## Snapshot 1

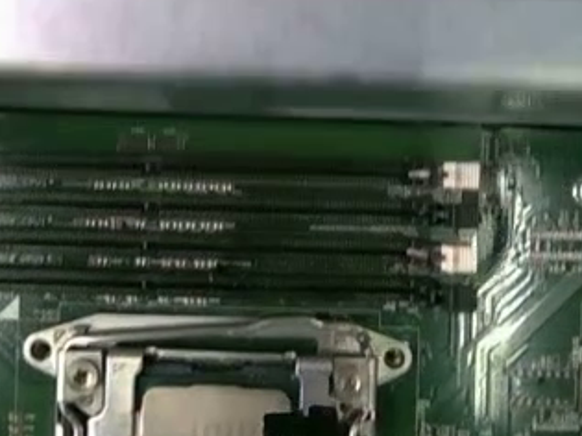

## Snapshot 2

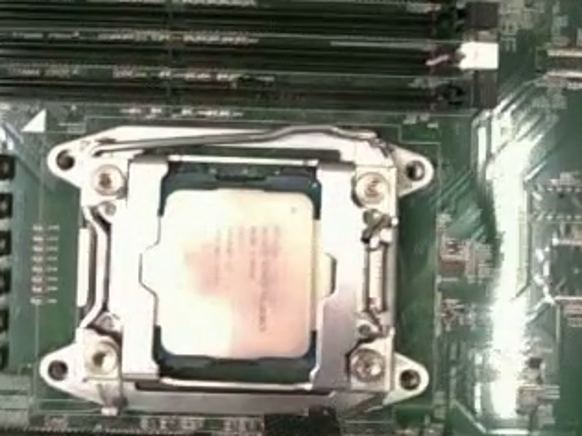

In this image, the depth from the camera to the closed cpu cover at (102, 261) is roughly 0.19 m.
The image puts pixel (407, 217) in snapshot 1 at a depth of 0.20 m.
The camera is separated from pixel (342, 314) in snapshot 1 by 0.20 m.
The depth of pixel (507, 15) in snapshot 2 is 0.20 m.
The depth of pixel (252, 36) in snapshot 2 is 0.19 m.
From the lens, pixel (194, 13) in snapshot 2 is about 0.19 m away.
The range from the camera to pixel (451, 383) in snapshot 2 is 0.20 m.
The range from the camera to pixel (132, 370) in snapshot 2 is 0.19 m.
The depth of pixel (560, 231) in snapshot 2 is 0.20 m.
